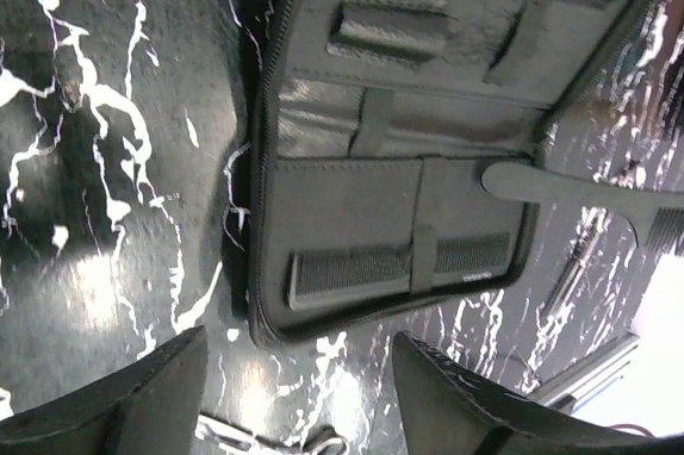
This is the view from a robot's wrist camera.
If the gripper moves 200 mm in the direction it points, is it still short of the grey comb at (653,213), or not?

No.

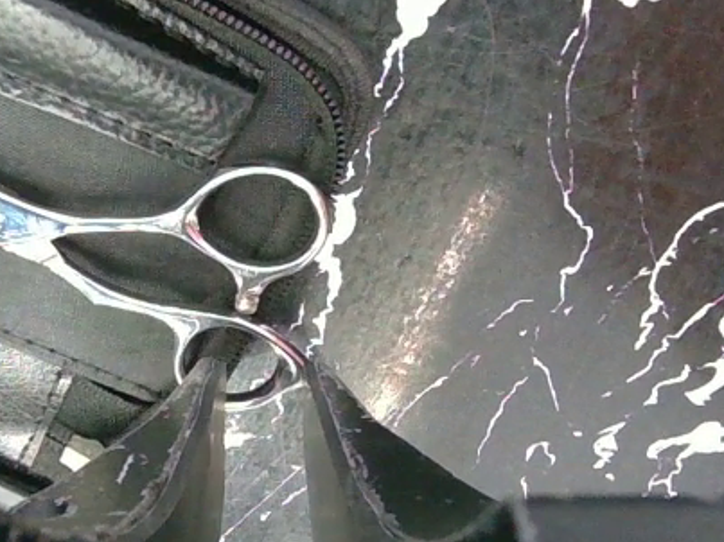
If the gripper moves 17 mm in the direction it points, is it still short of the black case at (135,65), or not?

Yes.

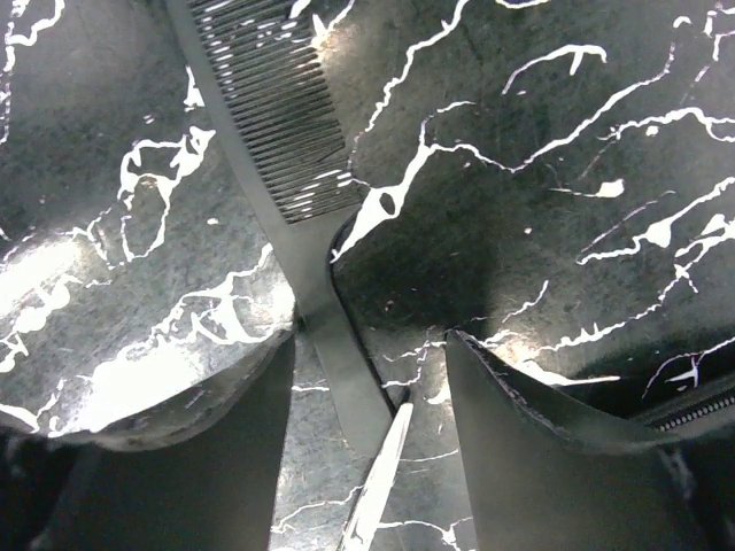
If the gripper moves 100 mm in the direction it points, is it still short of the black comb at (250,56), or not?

No.

